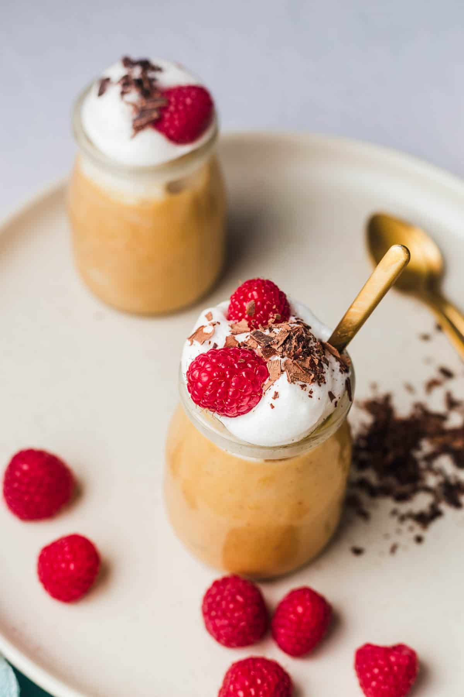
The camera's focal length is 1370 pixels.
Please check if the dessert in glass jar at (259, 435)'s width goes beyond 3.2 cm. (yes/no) yes
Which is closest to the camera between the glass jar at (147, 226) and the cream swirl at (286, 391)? the cream swirl
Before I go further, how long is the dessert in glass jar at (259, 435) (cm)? 8.9 cm
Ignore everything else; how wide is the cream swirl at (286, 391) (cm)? 4.7 cm
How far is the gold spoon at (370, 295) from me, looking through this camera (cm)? 39.0 cm
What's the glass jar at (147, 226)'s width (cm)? 6.2 cm
